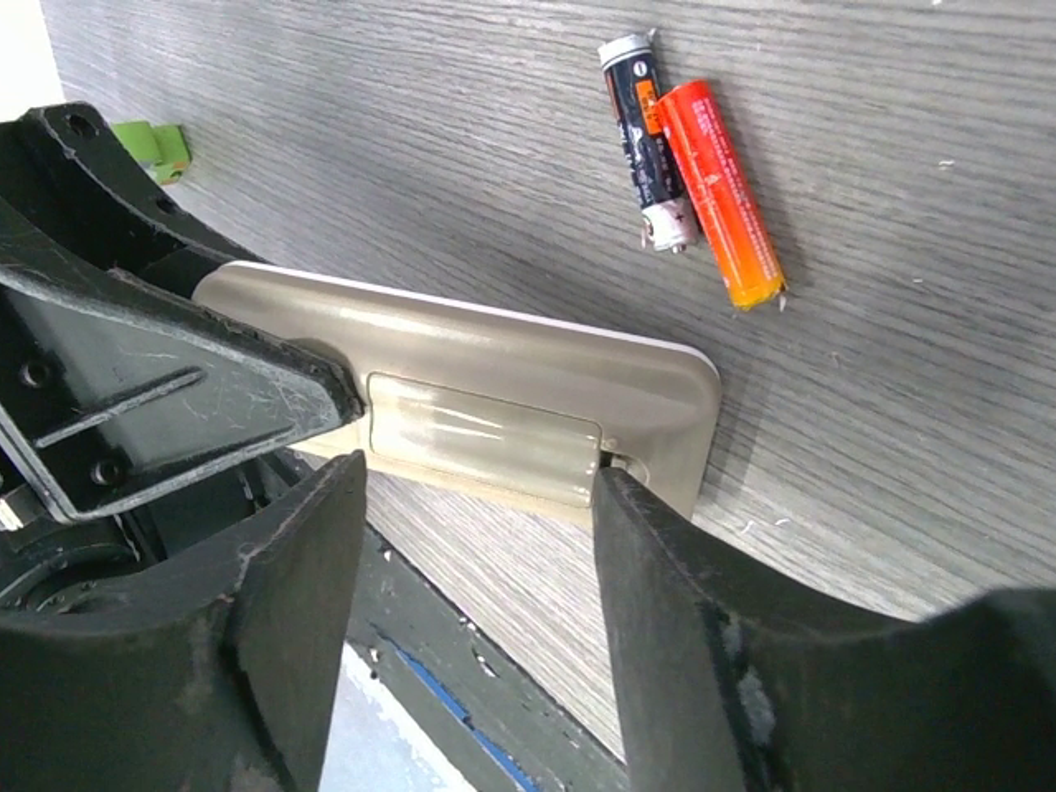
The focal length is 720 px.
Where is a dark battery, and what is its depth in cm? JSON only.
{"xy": [624, 56], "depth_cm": 13.8}
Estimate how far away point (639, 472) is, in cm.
15.7
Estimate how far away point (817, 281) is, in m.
0.133
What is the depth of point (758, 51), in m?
0.127
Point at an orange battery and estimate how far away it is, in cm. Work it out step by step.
Position in the image: (688, 108)
Edge pixels: (678, 88), (763, 301)
Size in pixels = √((763 - 678)² + (301 - 88)²) = 229 px
Actual size ≈ 4.2 cm
Distance = focal length × actual size / size in pixels = 720 × 4.2 / 229 = 13.2 cm
